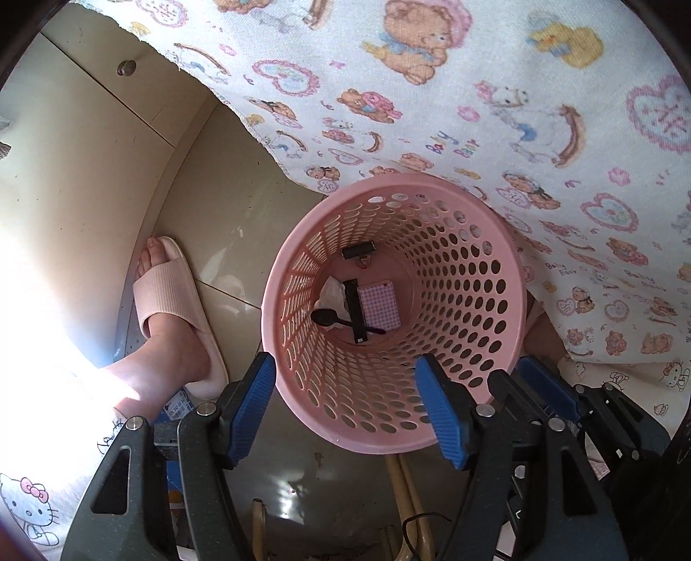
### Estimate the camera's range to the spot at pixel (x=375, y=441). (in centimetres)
The depth is 21.4cm.

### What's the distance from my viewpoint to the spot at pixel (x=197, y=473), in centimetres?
Roughly 4.8cm from the viewpoint.

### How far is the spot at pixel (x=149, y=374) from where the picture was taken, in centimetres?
Roughly 23.4cm.

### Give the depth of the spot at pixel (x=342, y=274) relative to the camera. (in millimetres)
It's roughly 409mm from the lens.

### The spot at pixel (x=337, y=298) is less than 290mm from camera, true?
no

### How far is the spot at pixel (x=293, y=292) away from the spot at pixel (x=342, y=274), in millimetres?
Roughly 169mm in a straight line.

